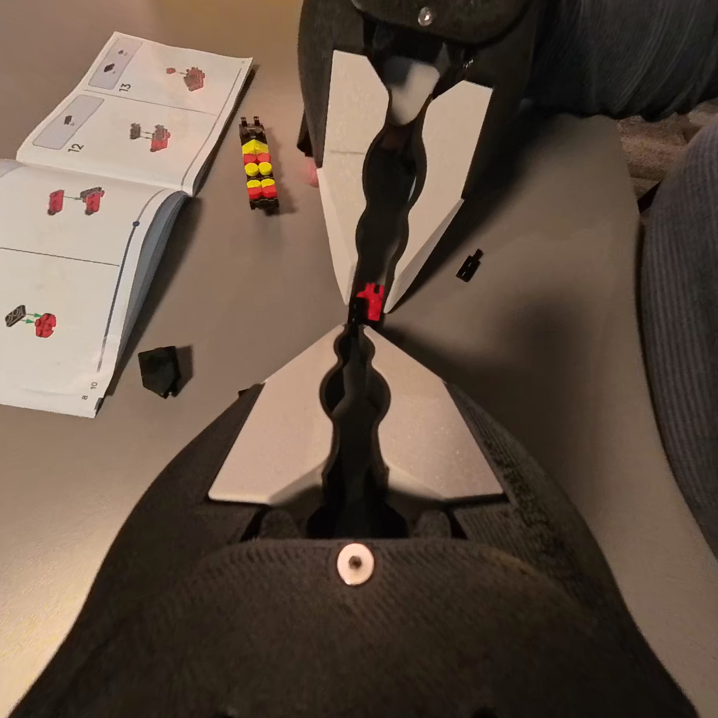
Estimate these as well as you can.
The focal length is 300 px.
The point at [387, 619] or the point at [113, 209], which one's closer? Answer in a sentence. Between the point at [113, 209] and the point at [387, 619], the one more in the foreground is the point at [387, 619].
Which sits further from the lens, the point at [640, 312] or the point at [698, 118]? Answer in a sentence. Seen from the camera, of the point at [698, 118] and the point at [640, 312] the further one is the point at [698, 118].
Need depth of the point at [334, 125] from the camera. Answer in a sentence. Along the camera's viewing axis, the point at [334, 125] is 12.7 cm out.
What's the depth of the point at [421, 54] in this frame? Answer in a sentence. The camera sees the point at [421, 54] at a depth of 12.8 cm.
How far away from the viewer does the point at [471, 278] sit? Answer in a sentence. Seen from the camera, the point at [471, 278] lies at a depth of 18.3 cm.
